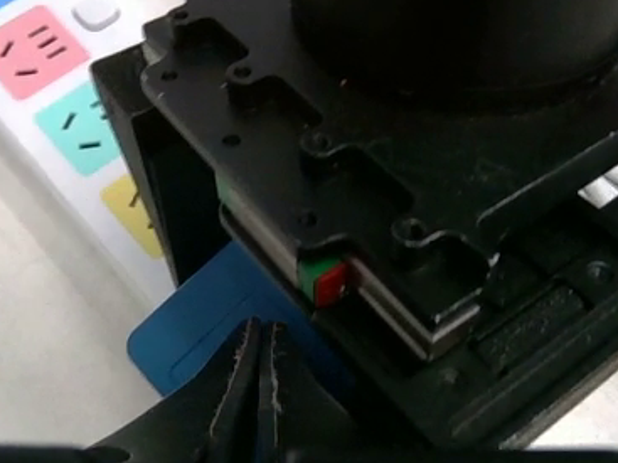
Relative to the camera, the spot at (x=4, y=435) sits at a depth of 0.229 m.
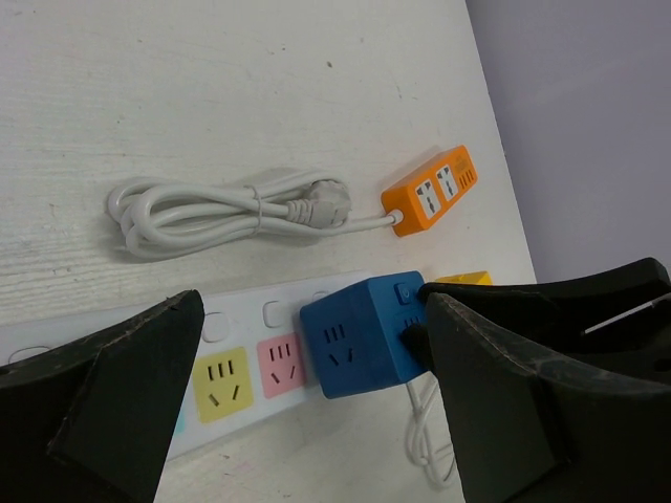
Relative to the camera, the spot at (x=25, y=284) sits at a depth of 0.194 m.
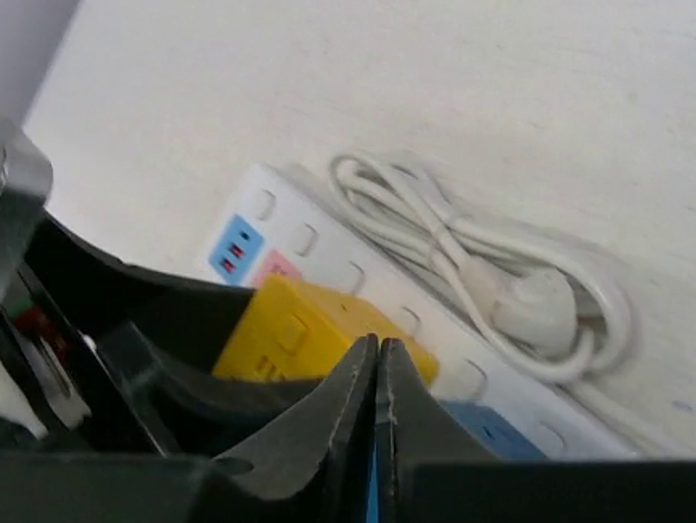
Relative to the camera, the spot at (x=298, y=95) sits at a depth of 0.421 m.
